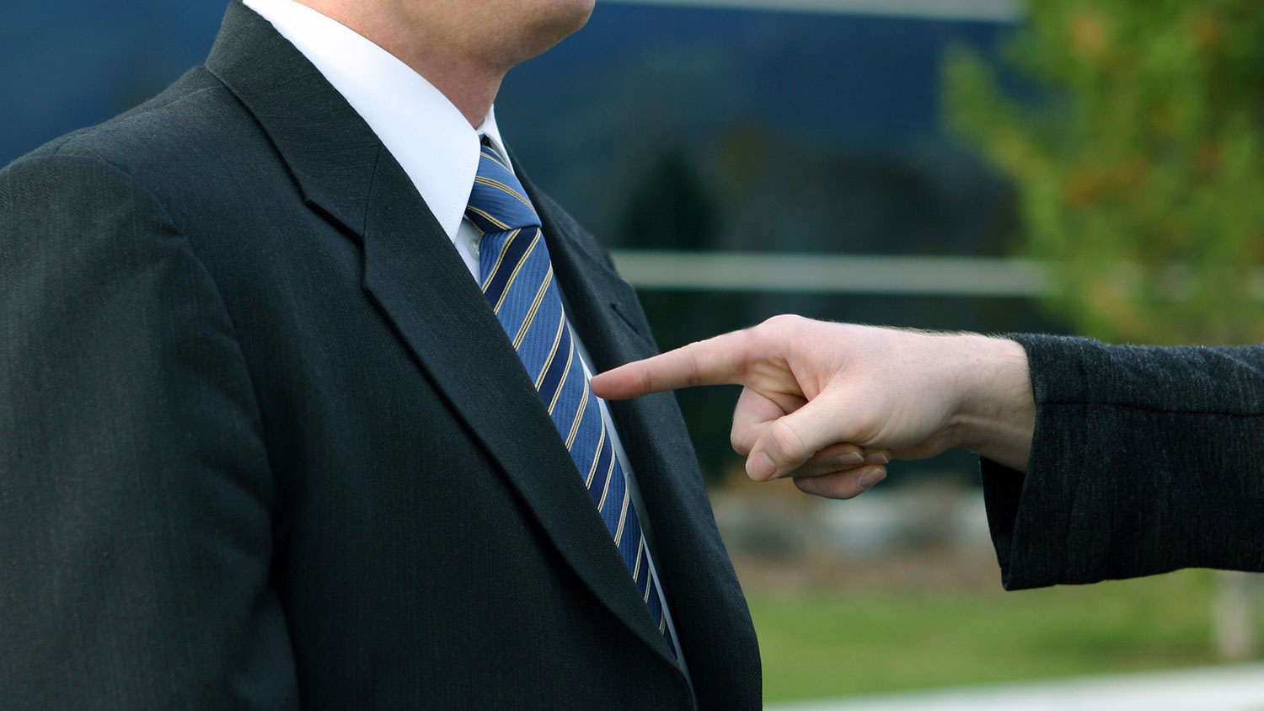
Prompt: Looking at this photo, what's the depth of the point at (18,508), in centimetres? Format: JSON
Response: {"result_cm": 78.3}

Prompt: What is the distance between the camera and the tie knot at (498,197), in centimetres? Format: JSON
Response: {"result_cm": 97.8}

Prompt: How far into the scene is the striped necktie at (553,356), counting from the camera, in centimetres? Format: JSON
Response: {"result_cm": 95.3}

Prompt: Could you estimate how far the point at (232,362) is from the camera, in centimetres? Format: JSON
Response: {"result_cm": 80.5}

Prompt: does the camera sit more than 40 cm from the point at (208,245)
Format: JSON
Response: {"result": true}

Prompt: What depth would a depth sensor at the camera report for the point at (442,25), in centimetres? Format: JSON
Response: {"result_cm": 97.0}

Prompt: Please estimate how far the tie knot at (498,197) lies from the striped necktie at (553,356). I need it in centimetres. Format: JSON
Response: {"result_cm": 9.3}

